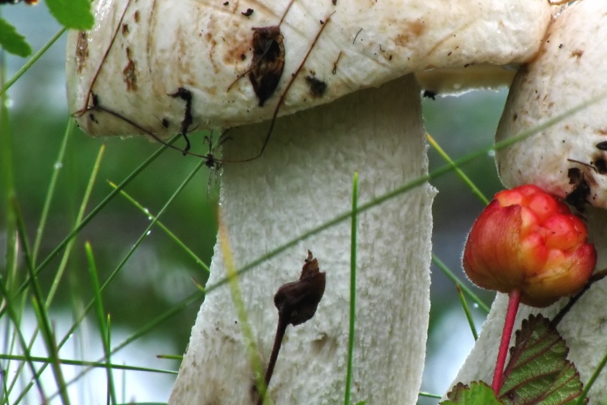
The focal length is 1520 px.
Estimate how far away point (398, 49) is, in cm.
21.8
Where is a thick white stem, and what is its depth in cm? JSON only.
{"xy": [313, 346], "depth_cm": 24.5}
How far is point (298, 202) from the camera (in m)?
0.24
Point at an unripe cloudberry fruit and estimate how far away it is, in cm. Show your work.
Location: (529, 246)
Edge pixels: (472, 230), (594, 266)
Apparent span = √((594 − 472)² + (266 − 230)²) = 127 px
True span ≈ 1.9 cm
Depth = focal length × true span ÷ apparent span = 1520 × 1.9 ÷ 127 = 22.7 cm
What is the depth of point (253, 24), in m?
0.22
